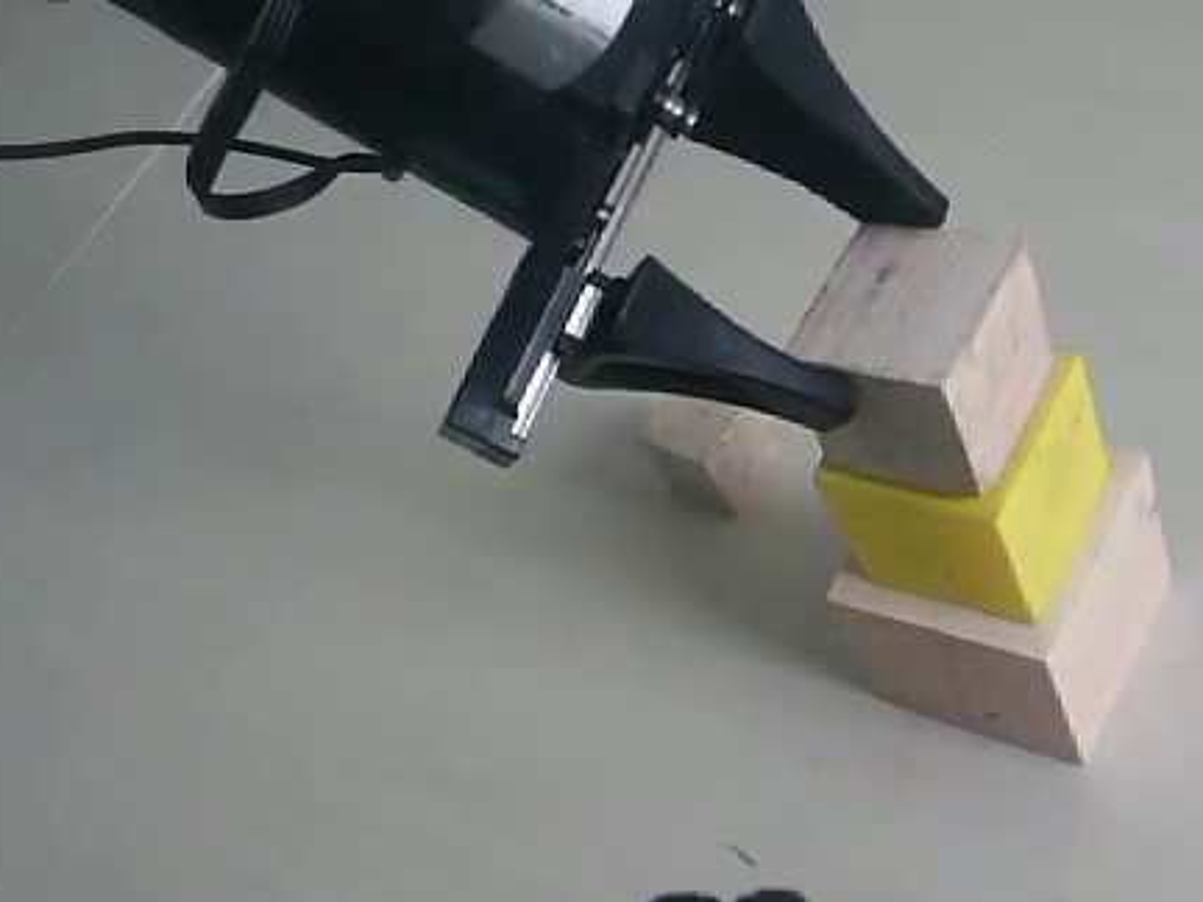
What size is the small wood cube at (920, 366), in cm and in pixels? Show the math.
Real size ≈ 6.8 cm
Endpoints: (913, 486), (929, 233)
Apparent size = √((929 − 913)² + (486 − 233)²) = 254 px
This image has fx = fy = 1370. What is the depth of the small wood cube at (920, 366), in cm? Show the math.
Distance from the camera = focal length × real size ÷ apparent size = 1370 × 6.8 ÷ 254 = 36.7 cm
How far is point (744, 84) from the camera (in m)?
0.341
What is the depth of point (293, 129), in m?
0.877
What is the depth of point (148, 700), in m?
0.665
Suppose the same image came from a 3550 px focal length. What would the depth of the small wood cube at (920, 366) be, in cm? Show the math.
Distance from the camera = focal length × real size ÷ apparent size = 3550 × 6.8 ÷ 254 = 95.0 cm
